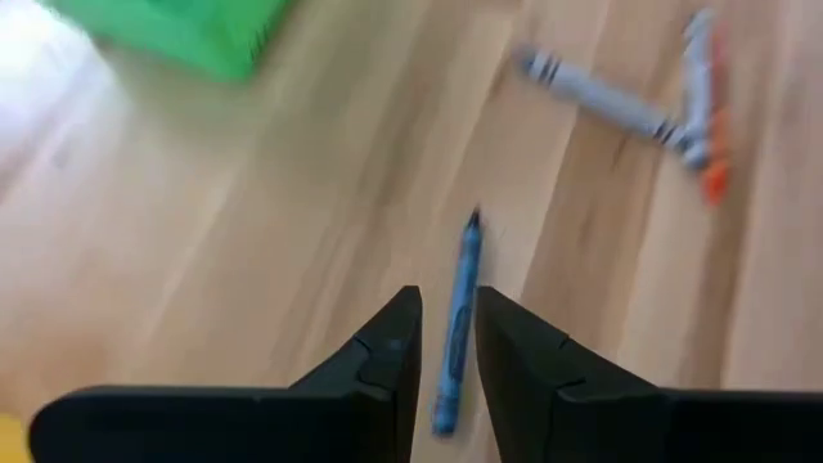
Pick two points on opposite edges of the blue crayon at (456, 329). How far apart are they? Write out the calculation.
Actual span ~ 9.3 cm
Edge pixels: (442, 435), (474, 209)
Apparent span = sqrt((474 - 442)**2 + (435 - 209)**2) = 228 px
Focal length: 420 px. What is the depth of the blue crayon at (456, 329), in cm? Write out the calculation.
Depth = focal length * actual span / apparent span = 420 * 9.3 / 228 = 17.1 cm
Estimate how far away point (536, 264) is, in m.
0.179
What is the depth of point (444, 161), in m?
0.191
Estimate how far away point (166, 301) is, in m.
0.169
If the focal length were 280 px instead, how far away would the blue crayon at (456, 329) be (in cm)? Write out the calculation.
Depth = focal length * actual span / apparent span = 280 * 9.3 / 228 = 11.4 cm
